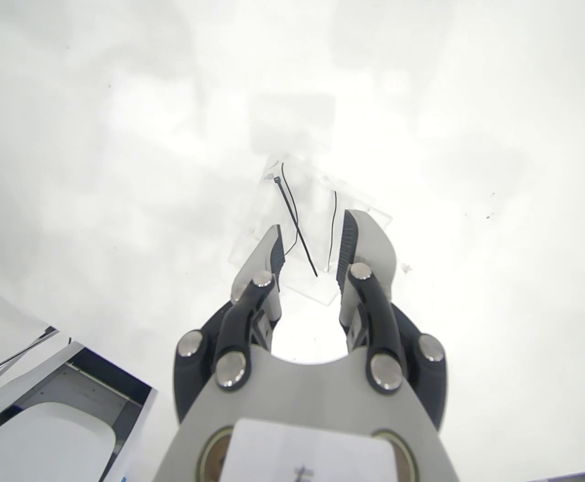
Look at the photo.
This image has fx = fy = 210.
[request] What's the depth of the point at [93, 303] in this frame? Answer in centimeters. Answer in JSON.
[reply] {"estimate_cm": 24.6}
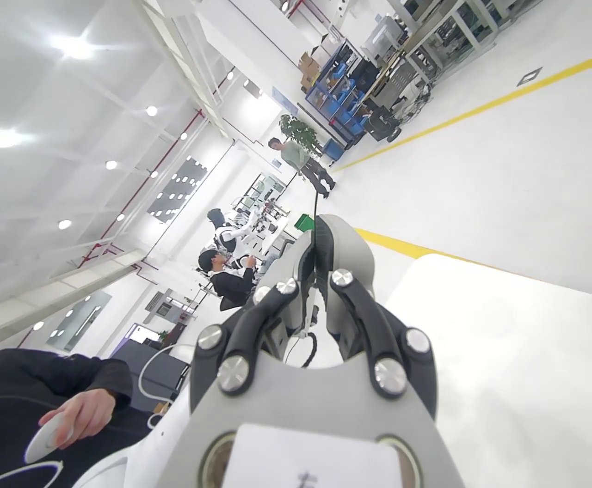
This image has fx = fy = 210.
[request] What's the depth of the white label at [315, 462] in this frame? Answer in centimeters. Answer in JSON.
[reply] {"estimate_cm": 4.3}
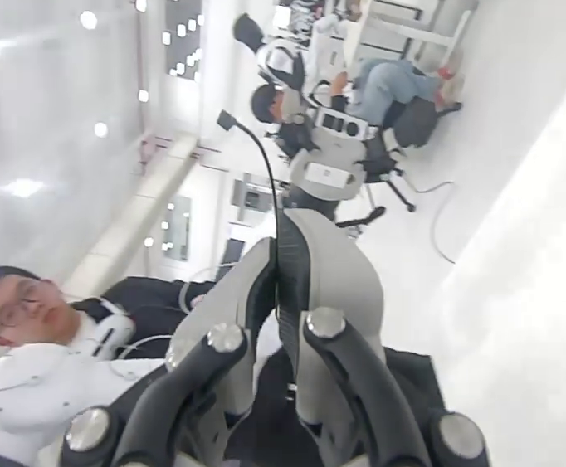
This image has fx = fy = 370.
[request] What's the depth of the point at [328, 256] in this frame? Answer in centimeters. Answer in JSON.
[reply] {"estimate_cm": 10.4}
